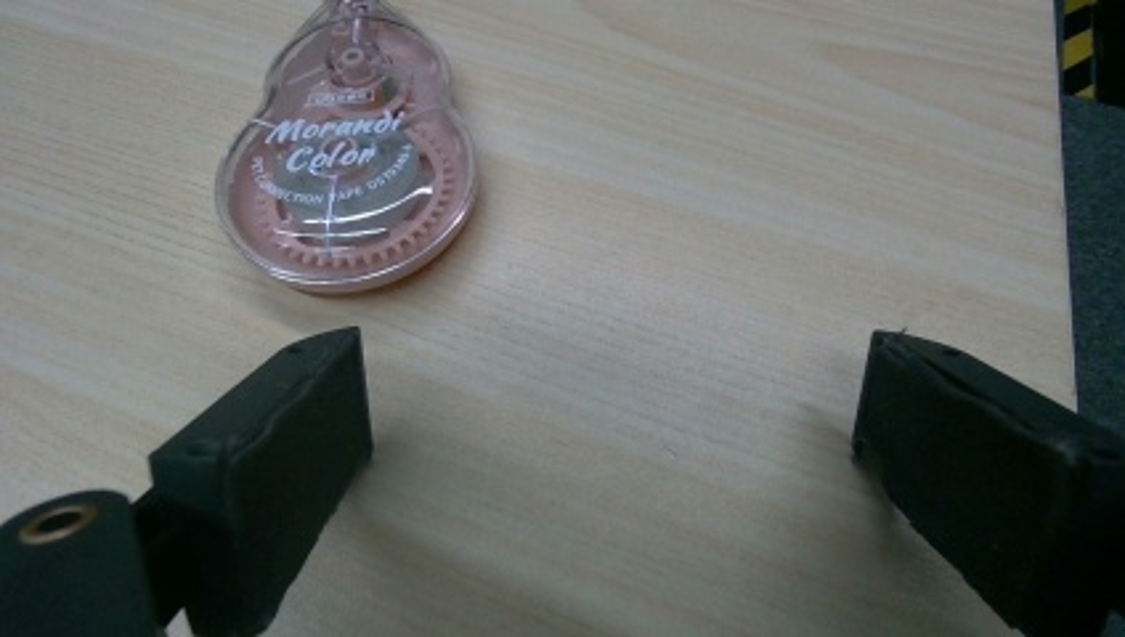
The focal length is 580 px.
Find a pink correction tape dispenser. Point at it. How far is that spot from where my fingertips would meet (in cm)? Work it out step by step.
Where the fingertips would meet: at (607, 351), depth: about 11.2 cm
Pink correction tape dispenser: at (346, 189), depth: about 10.8 cm
Forward = object depth - fingertip depth = 10.8 - 11.2 = -0.4 cm
Right of the fingertips: about -4.9 cm
Down from the fingertips: about -3.1 cm
Straight-line distance = sqrt(forward^2 + right^2 + down^2) = sqrt((-0.4)^2 + (-4.9)^2 + (-3.1)^2) = 5.8 cm
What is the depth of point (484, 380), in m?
0.107
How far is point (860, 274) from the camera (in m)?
0.118
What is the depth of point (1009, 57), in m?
0.151
